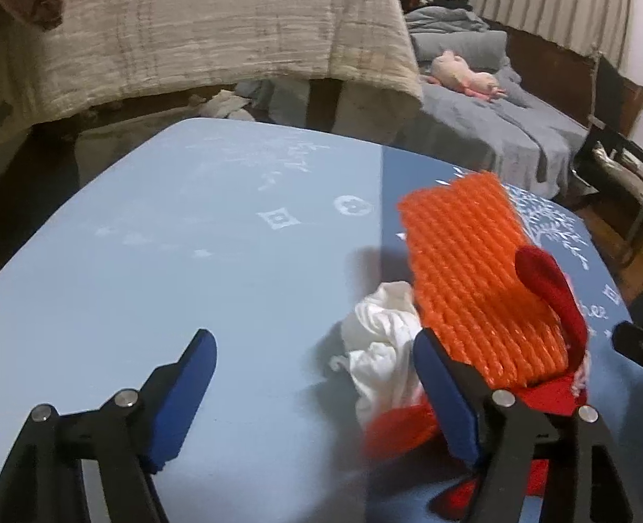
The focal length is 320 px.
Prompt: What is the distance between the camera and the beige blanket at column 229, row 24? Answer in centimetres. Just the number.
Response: 38.2

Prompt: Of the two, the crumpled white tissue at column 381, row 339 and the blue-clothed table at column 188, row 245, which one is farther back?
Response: blue-clothed table

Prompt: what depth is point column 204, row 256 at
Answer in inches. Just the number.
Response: 8.1

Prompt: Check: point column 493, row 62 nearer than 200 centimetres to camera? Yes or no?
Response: Yes

